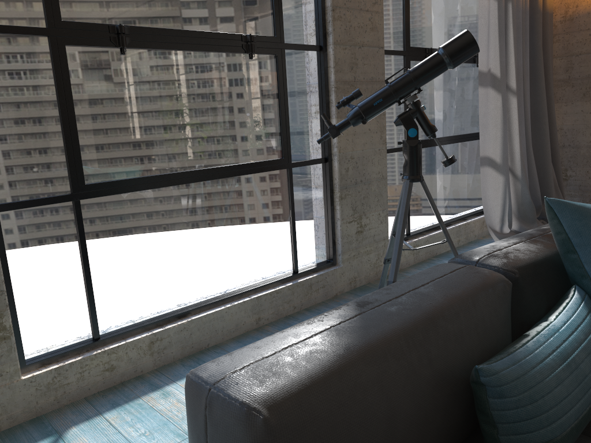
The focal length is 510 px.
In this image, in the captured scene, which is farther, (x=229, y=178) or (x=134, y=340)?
(x=229, y=178)

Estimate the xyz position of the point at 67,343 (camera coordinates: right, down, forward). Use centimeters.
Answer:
(-93, 50, 209)

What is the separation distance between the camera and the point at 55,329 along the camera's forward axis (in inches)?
80.8

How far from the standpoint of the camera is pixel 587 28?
4392mm

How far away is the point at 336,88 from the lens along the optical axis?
2885mm

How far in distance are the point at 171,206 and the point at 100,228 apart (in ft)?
1.11

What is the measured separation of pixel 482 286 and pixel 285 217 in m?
1.75

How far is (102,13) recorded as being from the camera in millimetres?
2039

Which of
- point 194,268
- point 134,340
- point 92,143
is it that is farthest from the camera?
point 194,268

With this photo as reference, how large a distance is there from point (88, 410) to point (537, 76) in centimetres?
396

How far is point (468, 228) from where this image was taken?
4.07 metres

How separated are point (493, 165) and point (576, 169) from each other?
50.1 inches

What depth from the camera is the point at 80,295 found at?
2105 mm

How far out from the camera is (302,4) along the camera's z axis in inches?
108

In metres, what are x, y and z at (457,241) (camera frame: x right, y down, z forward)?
(1.26, 0.15, 3.98)

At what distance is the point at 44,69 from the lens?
6.29 ft

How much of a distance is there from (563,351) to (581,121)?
420 centimetres

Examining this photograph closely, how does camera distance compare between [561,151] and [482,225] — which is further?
[561,151]

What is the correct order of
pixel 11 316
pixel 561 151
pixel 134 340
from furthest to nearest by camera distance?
pixel 561 151 > pixel 134 340 > pixel 11 316

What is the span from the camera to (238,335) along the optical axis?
259cm

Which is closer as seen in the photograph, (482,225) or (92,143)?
(92,143)

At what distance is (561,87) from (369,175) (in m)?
2.61

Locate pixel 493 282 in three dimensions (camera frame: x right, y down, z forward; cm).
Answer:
(45, 14, 117)
